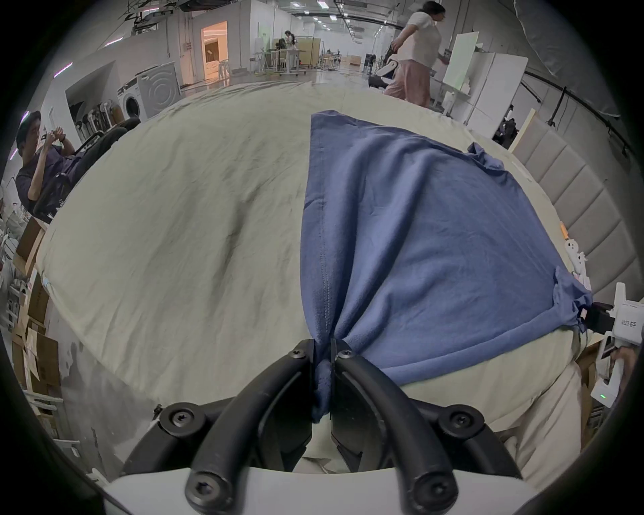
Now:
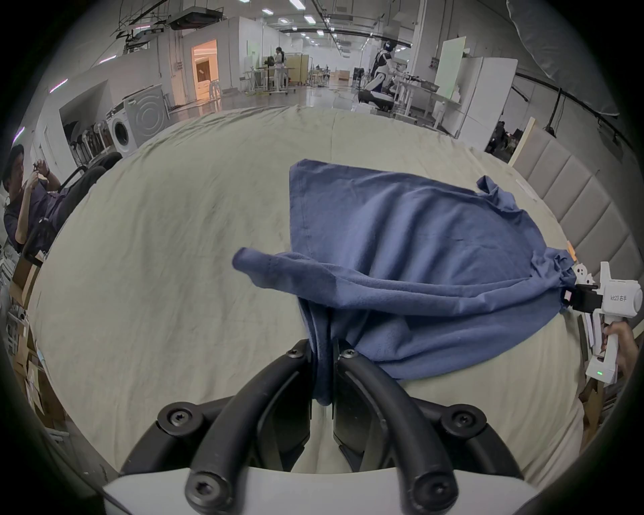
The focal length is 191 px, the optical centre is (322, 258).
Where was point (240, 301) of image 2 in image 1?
[274, 182]
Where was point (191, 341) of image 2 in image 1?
[229, 207]
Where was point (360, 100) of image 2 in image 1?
[370, 84]
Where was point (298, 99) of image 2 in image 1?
[309, 80]
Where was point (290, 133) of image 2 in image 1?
[308, 99]
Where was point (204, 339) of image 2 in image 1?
[242, 204]
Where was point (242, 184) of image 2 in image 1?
[271, 126]
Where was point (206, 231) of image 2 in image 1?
[245, 149]
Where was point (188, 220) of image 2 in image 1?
[228, 145]
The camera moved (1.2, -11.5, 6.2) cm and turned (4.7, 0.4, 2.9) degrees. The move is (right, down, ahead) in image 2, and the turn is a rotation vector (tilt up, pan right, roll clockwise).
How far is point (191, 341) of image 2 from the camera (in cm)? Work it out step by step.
In image 1: (229, 207)
Lens distortion: too large to triangulate
Depth ≈ 14.1 cm
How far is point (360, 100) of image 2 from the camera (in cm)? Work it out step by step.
In image 1: (370, 84)
Lens distortion: too large to triangulate
Depth ≈ 279.4 cm
